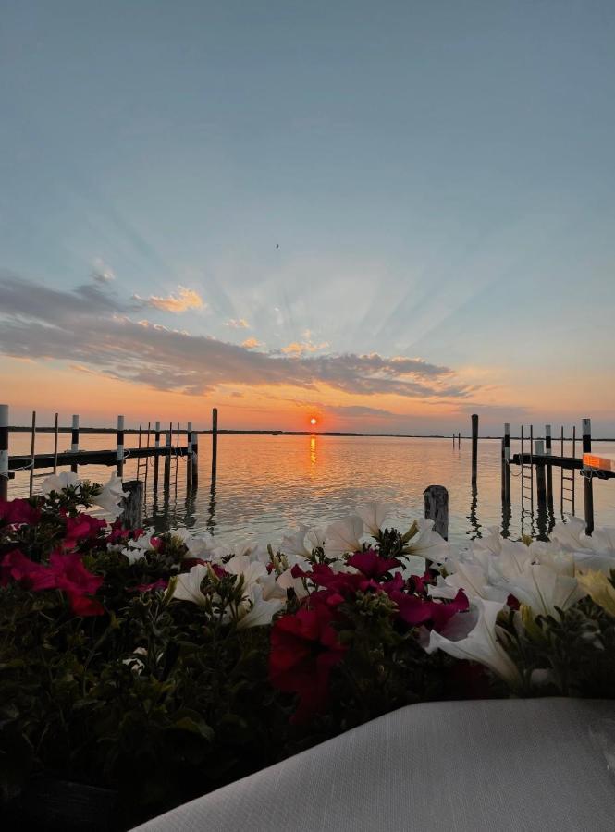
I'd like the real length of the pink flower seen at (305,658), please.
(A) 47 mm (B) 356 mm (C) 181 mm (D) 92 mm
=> (D) 92 mm
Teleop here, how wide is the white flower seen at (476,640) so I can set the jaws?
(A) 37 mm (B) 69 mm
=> (B) 69 mm
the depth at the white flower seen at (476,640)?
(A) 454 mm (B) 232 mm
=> (A) 454 mm
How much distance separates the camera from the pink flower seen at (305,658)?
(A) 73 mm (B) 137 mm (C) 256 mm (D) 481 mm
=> (D) 481 mm
